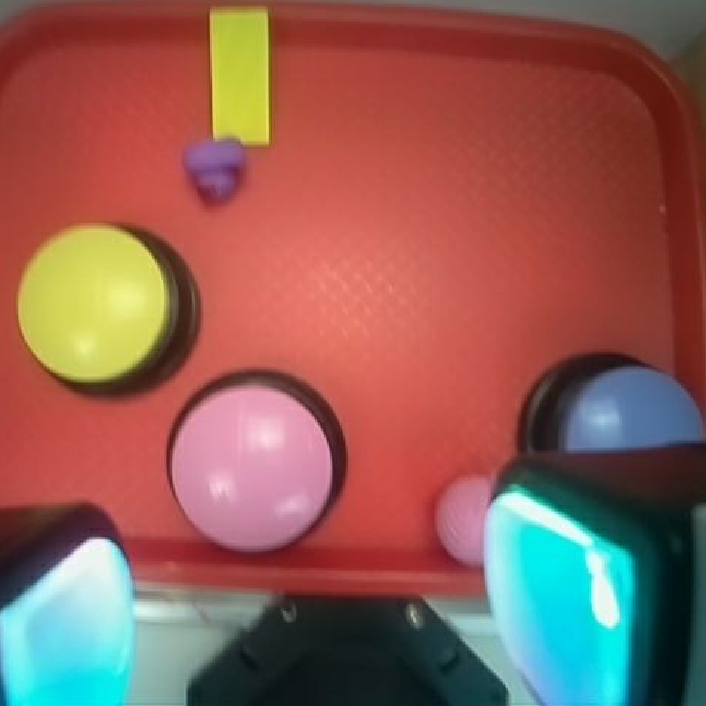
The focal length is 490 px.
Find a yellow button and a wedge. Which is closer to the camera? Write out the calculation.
Yellow button: at (95, 304), depth: about 20.9 cm
Wedge: at (240, 73), depth: about 23.9 cm
Comparison: 20.9 < 23.9
Answer: yellow button
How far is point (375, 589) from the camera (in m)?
0.220
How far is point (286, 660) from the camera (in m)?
0.216
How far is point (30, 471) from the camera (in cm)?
23.7
